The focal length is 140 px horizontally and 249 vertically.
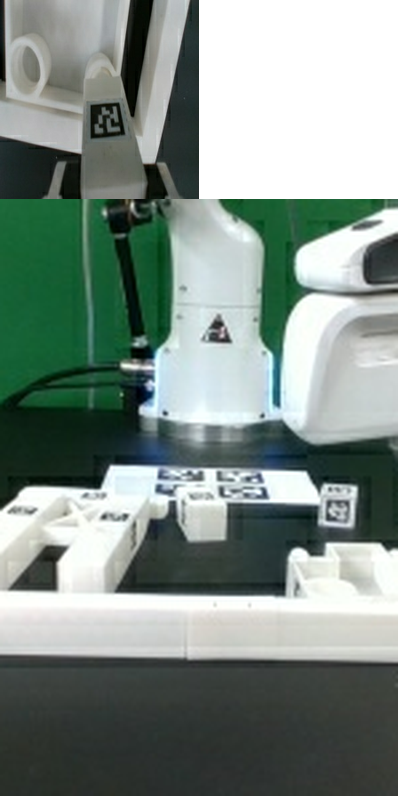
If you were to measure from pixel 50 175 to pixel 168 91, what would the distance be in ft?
0.470

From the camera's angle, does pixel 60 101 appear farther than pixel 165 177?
Yes

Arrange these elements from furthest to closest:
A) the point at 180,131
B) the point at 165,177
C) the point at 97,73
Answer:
the point at 180,131
the point at 97,73
the point at 165,177

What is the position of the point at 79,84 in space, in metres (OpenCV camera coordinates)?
(-0.023, -0.008, 0.153)

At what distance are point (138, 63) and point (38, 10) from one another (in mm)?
107

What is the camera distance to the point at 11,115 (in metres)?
0.124

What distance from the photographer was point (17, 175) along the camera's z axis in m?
0.166

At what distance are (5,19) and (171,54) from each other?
14.8cm

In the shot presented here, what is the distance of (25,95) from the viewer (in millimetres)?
123

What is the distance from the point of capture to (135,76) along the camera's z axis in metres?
0.160

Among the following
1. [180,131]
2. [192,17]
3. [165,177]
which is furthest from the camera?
[180,131]

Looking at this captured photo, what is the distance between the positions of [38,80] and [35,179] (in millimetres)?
71

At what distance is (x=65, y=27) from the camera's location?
142 millimetres

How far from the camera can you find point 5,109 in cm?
12.3

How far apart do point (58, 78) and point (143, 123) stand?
9.3 centimetres

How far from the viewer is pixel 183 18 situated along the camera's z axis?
126 mm

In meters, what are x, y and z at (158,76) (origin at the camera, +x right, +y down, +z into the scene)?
(0.055, -0.011, 0.133)

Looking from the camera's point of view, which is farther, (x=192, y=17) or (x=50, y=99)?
(x=192, y=17)

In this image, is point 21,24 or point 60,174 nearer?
point 60,174

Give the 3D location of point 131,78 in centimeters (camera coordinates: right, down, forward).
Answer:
(3.5, -1.2, 16.0)

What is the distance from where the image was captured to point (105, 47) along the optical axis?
0.490ft

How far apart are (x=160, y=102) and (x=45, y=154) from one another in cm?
13.1

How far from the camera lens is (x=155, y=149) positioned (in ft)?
0.486
